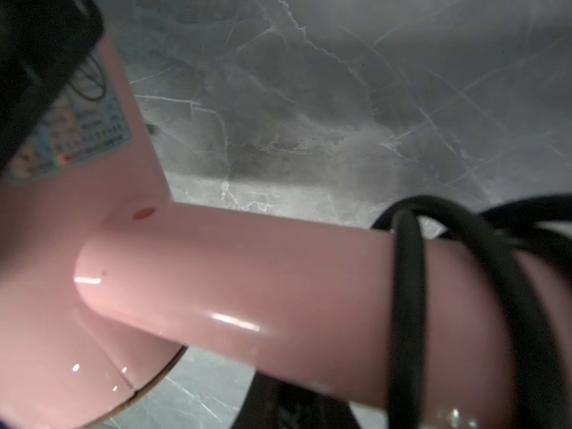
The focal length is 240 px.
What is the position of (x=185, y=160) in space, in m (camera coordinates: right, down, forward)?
(-0.082, -0.041, 0.195)

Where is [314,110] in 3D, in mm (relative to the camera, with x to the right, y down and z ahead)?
(20, -67, 165)

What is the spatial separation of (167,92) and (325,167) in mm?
137

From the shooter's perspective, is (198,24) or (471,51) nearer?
(471,51)

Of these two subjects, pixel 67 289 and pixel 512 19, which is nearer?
pixel 67 289

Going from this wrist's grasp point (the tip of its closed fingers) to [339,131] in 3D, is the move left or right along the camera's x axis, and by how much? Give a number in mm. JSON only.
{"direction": "right", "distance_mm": 35}

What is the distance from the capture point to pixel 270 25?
0.532 ft

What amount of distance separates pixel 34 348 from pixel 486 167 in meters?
0.228

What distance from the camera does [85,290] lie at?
3.28 inches

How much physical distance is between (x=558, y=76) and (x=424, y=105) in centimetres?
6.9

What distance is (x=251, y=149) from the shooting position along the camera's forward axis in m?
0.180

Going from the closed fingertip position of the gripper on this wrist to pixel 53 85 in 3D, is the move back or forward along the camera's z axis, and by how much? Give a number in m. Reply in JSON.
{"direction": "back", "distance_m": 0.033}

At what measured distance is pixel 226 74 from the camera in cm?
17.5

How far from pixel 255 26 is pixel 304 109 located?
64 mm

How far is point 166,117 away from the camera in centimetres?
19.3

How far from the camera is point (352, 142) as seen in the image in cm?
16.2

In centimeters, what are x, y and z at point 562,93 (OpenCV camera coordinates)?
(15.6, -6.4, 13.1)

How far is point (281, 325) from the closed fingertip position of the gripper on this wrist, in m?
0.042

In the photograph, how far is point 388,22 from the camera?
0.477 ft

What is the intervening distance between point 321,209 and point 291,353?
0.122 meters

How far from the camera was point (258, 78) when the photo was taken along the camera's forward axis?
0.170 meters

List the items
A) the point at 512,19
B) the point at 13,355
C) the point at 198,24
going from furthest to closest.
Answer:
1. the point at 198,24
2. the point at 512,19
3. the point at 13,355

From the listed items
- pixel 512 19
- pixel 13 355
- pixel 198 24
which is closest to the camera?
pixel 13 355

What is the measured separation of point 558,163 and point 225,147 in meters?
0.212

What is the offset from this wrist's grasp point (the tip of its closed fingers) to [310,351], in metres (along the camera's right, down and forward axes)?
(0.004, -0.017, -0.037)

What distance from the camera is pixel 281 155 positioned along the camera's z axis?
0.176 metres

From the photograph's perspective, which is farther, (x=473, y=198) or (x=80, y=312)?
(x=473, y=198)
